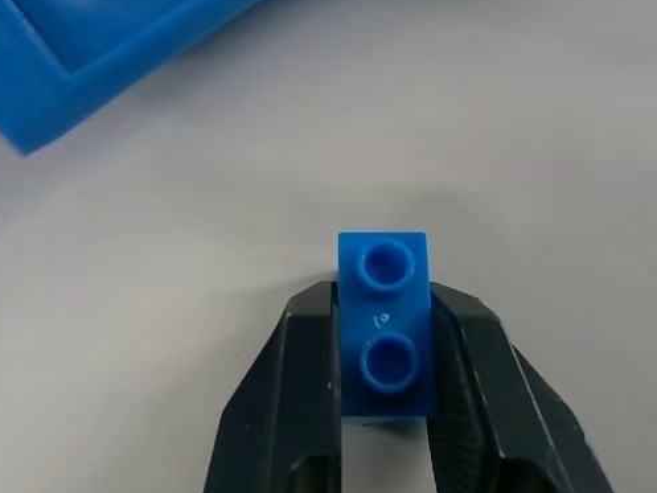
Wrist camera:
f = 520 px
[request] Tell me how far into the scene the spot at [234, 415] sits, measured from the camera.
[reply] roughly 6.4 cm
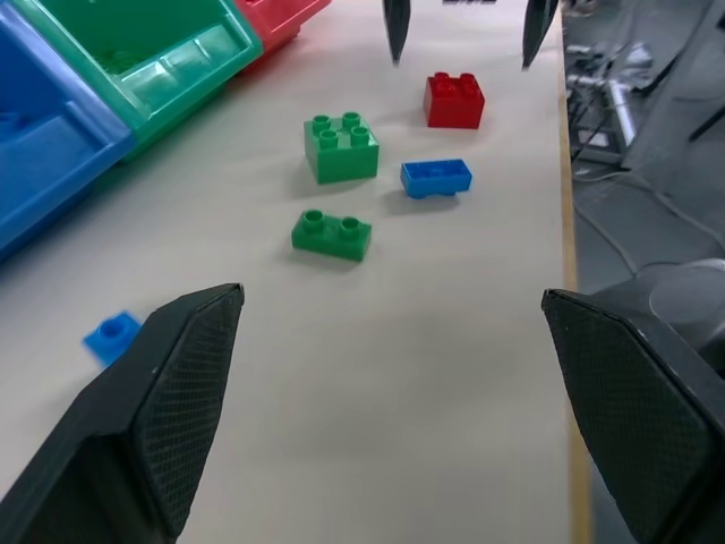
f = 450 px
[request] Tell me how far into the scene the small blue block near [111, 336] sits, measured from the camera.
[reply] roughly 14.3 cm
